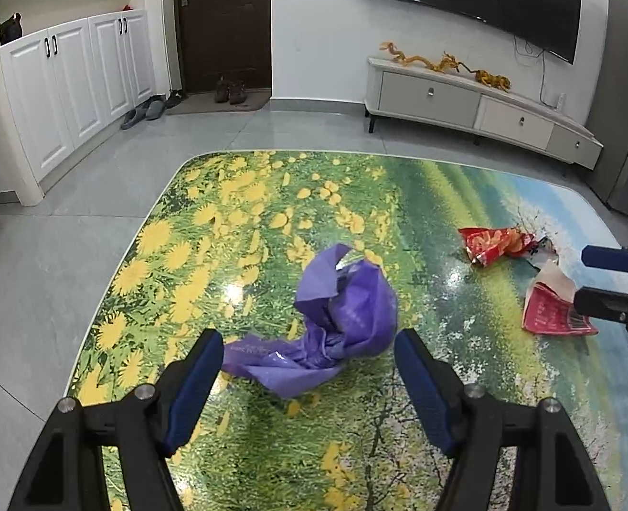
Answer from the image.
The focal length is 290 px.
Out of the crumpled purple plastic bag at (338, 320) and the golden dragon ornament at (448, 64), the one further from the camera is the golden dragon ornament.
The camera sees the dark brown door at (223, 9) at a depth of 166.2 centimeters.
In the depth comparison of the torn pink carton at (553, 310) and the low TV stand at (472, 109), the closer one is the torn pink carton.
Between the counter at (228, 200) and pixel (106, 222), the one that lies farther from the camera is pixel (106, 222).
